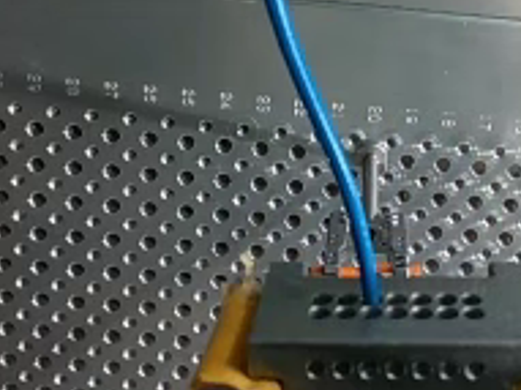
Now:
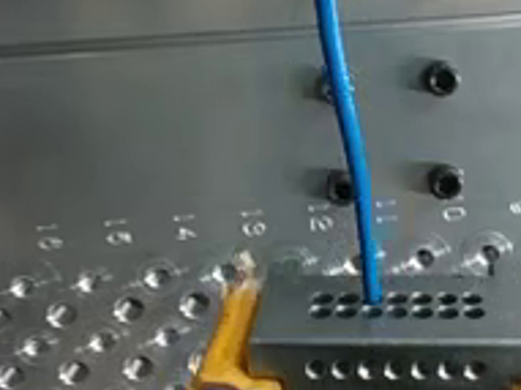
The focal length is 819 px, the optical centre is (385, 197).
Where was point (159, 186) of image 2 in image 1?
out of view
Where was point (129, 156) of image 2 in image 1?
out of view
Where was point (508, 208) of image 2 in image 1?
out of view
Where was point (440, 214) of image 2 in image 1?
out of view
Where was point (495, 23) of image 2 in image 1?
out of view
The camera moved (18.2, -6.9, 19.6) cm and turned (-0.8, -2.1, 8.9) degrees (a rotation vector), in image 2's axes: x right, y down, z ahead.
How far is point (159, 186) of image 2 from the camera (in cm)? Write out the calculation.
Same point in image 1: out of view, so can't triangulate
Estimated depth: about 23.9 cm
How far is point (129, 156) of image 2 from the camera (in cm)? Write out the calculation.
Same point in image 1: out of view, so can't triangulate
Estimated depth: about 23.6 cm
